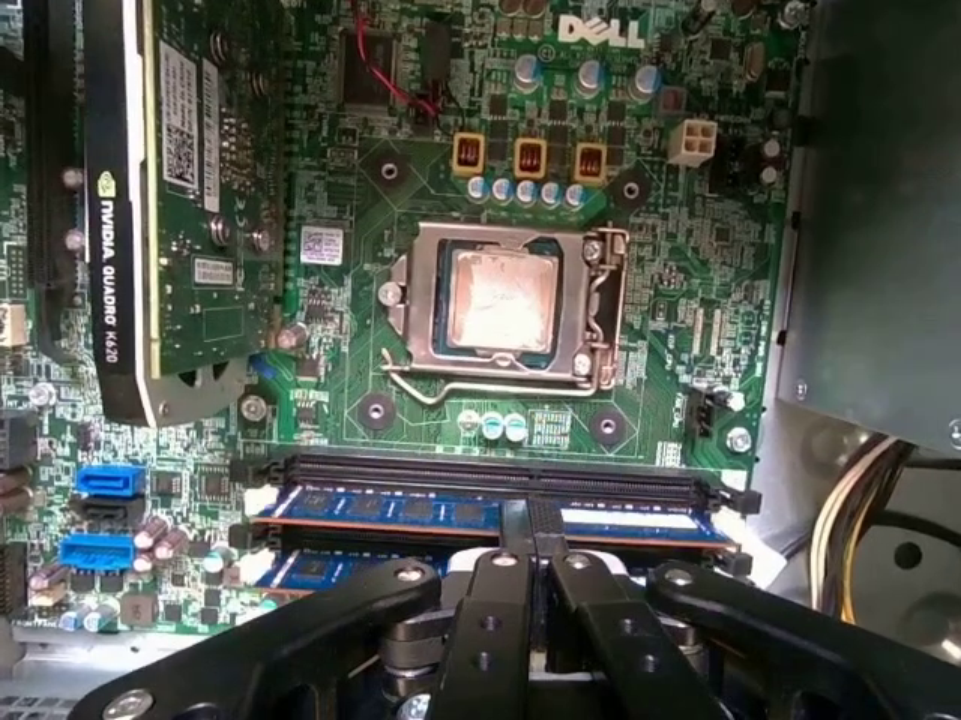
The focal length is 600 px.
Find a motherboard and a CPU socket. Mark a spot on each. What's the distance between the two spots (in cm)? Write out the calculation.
Motherboard: at (472, 231), depth ≈ 18.1 cm
CPU socket: at (518, 306), depth ≈ 18.2 cm
Offset in the image plane ≈ 2.7 cm
Depth offset = 18.2 - 18.1 = 0.1 cm
Distance = sqrt(offset in the image plane^2 + depth offset^2) = sqrt(2.7^2 + 0.1^2) = 2.7 cm
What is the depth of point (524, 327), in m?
0.18
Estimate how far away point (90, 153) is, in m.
0.11
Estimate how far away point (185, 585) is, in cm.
19.5
